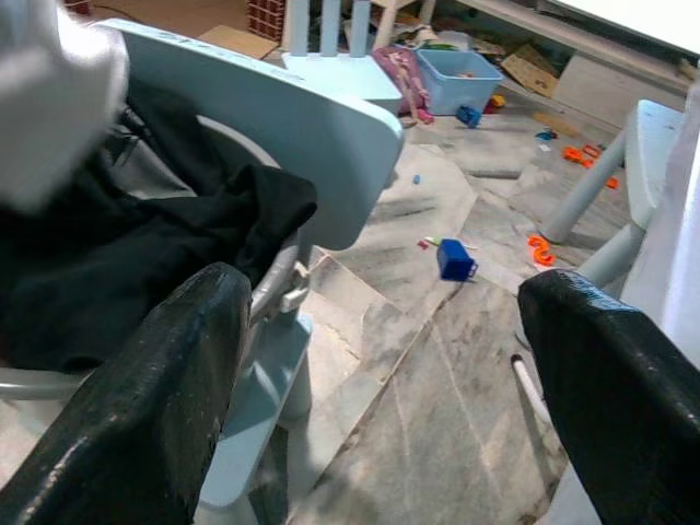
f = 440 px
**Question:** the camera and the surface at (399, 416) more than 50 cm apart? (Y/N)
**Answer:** Y.

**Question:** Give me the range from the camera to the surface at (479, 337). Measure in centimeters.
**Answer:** 108.2

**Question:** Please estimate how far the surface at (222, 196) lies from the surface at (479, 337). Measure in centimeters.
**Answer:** 86.1

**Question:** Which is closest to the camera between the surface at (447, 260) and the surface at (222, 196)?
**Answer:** surface at (222, 196)

